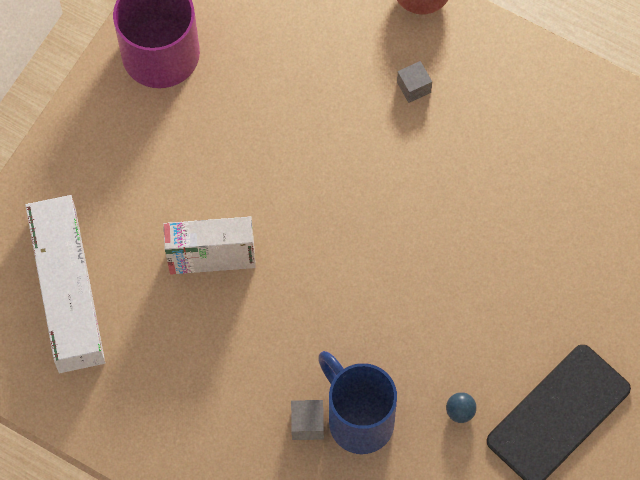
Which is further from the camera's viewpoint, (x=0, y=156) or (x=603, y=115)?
(x=0, y=156)

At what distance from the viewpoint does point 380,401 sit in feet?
6.77

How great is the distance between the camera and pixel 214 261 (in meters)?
2.09

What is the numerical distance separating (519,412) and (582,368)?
0.08m

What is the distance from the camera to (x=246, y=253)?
6.821ft

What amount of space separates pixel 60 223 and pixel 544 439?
54.2 cm

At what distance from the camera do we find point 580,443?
2044 millimetres

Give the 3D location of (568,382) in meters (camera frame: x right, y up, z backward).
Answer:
(0.252, -0.145, -2.065)

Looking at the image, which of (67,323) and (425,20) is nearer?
(67,323)

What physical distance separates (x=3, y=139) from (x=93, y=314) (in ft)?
3.02

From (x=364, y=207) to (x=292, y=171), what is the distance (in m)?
0.09

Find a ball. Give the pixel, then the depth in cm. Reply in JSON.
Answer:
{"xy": [461, 407], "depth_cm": 203.3}

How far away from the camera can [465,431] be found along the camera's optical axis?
2.06 m

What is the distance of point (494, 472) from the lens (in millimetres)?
2040

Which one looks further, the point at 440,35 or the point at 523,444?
the point at 440,35

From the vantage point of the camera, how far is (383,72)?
7.226 feet

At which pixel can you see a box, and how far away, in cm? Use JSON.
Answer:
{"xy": [65, 284], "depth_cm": 207.1}

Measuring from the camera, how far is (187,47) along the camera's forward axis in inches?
84.43

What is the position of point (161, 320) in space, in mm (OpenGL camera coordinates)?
(-164, -83, -2101)
